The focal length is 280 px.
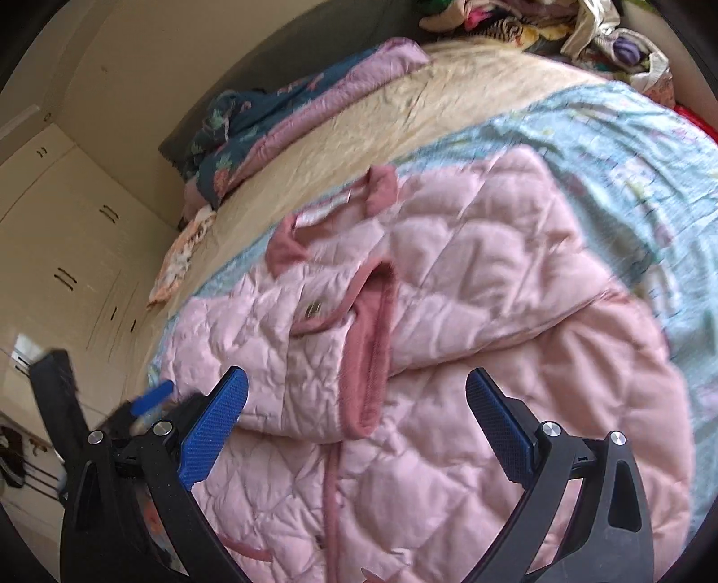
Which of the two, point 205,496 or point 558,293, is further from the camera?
point 205,496

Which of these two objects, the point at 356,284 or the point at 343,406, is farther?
the point at 356,284

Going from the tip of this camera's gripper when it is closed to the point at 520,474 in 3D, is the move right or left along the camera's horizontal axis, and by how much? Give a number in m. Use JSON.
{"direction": "right", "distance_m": 0.047}

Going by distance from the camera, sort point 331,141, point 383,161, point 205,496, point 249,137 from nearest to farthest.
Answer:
point 205,496 → point 383,161 → point 331,141 → point 249,137

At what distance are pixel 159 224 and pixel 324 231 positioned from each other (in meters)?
2.784

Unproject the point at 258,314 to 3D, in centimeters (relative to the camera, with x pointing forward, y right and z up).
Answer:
(27.5, -10.3, -2.1)

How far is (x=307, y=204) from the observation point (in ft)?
1.775

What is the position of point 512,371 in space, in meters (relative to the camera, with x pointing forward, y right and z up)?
(0.159, 0.105, -0.052)

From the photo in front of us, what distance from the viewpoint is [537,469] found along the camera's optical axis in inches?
2.01

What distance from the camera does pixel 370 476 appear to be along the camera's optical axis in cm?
16.8

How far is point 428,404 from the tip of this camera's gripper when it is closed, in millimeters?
83

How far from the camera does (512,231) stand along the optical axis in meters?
0.188

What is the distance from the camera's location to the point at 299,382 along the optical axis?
191 mm

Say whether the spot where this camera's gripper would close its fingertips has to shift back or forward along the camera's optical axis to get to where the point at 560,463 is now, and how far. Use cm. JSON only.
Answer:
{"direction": "back", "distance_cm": 8.3}

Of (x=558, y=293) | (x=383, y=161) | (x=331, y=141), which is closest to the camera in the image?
(x=558, y=293)

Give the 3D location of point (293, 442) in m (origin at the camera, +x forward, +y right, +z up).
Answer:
(0.223, -0.059, -0.137)

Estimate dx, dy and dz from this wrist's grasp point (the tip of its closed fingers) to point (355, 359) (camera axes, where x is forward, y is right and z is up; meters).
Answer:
(0.049, -0.002, -0.006)

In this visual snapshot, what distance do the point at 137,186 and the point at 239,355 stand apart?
2.863 m

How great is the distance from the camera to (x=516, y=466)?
6.1cm

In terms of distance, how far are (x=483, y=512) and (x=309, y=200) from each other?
572mm

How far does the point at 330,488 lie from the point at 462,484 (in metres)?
0.103

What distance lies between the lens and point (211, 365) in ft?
0.858

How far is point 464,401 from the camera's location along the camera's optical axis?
166 millimetres

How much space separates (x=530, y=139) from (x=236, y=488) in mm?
568

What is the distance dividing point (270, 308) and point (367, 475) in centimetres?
18.0

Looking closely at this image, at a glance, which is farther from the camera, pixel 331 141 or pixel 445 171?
pixel 331 141

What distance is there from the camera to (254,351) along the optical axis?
0.248 m
